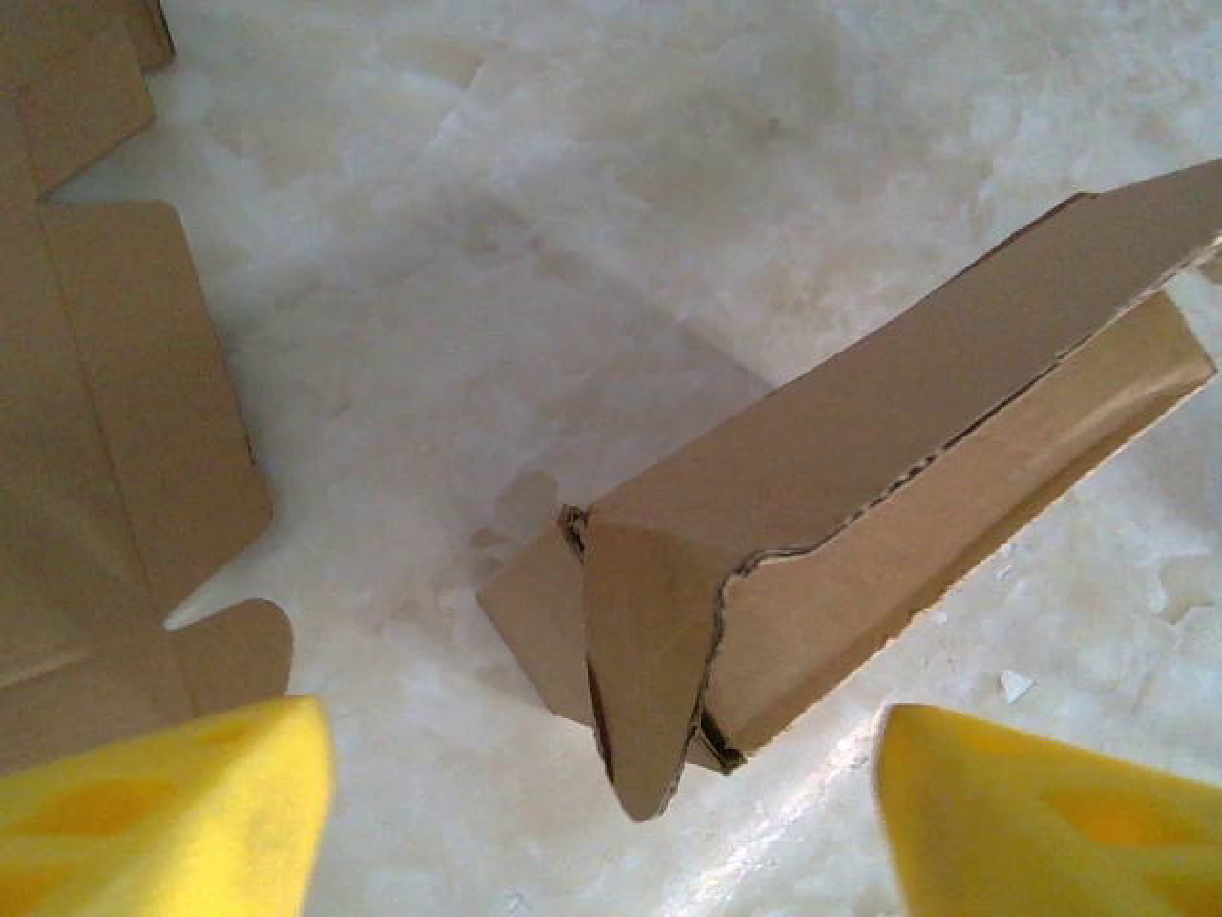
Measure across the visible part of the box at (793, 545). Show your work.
True span ≈ 20.7 cm
Edges: (548, 706), (1170, 300)
Span in the image = √((1170 − 548)² + (706 − 300)²) = 743 px
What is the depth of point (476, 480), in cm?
27.6
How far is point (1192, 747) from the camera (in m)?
0.33
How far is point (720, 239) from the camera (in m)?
0.33
